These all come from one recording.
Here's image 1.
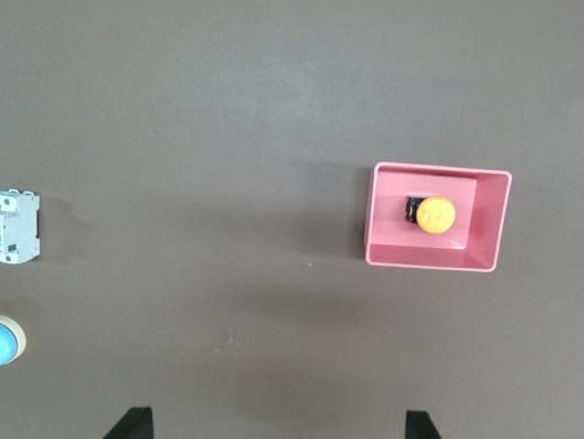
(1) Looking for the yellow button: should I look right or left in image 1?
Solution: Right
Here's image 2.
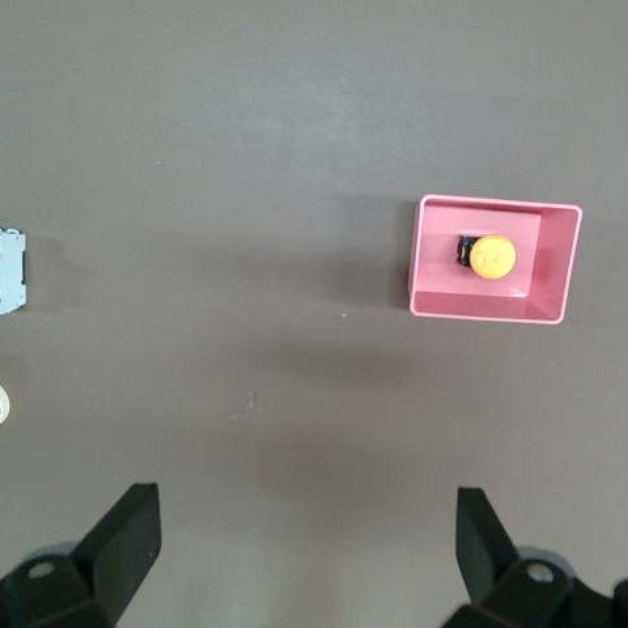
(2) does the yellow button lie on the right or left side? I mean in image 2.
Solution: Right
